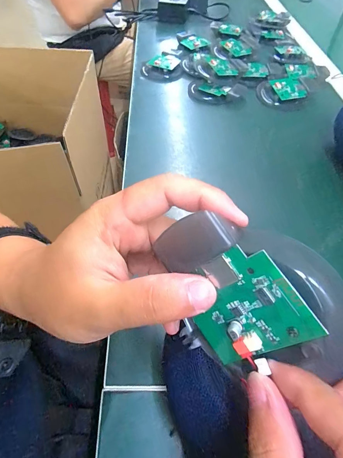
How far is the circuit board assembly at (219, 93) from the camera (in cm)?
53.3
